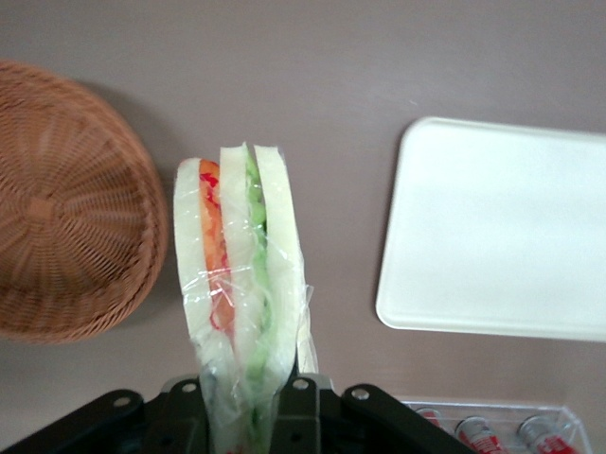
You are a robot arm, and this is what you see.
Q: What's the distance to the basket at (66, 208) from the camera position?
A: Around 40.7 cm
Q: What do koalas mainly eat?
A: Koalas mainly eat eucalyptus leaves.
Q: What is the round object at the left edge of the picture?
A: A brown wicker basket
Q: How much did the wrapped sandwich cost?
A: Can't tell from the photo
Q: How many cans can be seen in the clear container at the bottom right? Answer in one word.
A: Three
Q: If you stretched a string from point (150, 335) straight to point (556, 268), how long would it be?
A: Around 53.6 cm
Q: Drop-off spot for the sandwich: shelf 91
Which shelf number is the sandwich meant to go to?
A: The sandwich is meant to go to shelf 91.
